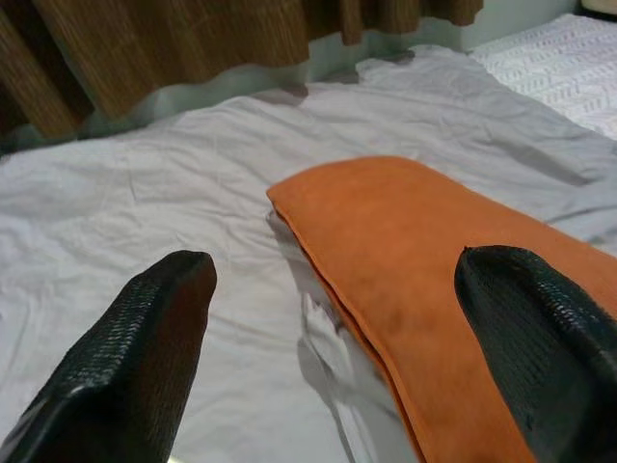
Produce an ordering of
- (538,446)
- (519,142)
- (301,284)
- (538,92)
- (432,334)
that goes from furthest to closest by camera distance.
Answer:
(538,92) → (519,142) → (301,284) → (432,334) → (538,446)

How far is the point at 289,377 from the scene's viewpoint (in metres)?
0.40

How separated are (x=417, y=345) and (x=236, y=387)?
0.752 ft

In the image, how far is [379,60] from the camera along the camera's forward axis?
98.6 centimetres

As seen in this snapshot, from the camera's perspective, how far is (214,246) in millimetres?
586

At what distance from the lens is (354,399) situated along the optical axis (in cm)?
33.4

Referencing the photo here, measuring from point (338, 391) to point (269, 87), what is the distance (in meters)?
0.83

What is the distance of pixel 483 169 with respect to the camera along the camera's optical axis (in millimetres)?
607

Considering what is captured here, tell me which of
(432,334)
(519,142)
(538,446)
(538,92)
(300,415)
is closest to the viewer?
(538,446)

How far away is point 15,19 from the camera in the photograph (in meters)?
0.74

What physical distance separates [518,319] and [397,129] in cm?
71.9

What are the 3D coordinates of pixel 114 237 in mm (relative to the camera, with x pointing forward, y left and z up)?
(635, 326, -10)

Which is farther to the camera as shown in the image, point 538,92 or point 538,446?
point 538,92

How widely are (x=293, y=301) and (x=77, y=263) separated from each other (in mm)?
361

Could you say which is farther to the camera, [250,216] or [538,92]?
[538,92]

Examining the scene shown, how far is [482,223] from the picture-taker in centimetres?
33.0

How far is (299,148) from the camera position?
30.24 inches

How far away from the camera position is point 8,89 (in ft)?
2.56

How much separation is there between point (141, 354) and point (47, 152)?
1005 mm

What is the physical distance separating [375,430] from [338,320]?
0.10 metres

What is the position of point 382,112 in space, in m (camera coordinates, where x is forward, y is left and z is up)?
(0.811, -0.144, 0.248)

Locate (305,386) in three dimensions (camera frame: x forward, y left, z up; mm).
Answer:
(391, 8, -156)

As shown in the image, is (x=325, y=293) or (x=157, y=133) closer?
(x=325, y=293)
